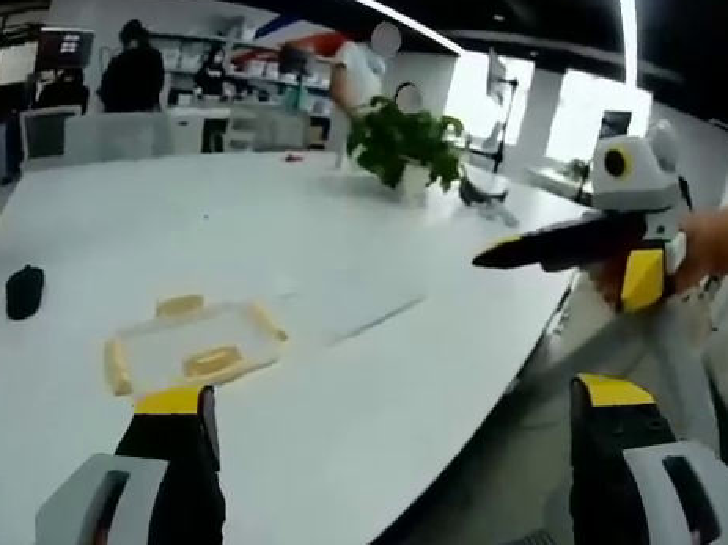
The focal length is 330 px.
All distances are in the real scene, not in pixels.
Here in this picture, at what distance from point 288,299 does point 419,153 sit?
0.614m

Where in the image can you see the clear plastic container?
[195, 343]

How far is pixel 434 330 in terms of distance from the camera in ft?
1.400

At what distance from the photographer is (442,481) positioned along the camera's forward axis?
242 mm

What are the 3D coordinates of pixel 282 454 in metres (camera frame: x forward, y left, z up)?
(0.239, 0.069, -0.150)

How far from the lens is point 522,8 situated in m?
2.912

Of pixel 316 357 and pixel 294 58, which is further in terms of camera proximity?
pixel 294 58

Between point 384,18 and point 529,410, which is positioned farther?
point 384,18

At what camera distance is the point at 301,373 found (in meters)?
0.326

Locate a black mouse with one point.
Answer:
(25, 288)

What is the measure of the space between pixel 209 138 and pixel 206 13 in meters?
2.774

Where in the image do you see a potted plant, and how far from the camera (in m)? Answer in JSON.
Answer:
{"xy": [404, 146], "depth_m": 0.850}

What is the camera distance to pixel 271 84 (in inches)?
170.53

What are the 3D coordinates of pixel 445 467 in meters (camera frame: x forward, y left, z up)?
(0.248, -0.065, -0.171)

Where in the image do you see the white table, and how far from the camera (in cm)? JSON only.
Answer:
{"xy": [354, 245], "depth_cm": 61.9}

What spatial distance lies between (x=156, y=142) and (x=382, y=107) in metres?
0.836

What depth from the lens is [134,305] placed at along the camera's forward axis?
342mm

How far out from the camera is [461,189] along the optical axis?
41.85 inches

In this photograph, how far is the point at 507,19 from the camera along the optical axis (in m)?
3.386

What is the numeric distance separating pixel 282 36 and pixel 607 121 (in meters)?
4.944

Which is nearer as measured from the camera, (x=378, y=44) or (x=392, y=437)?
(x=392, y=437)
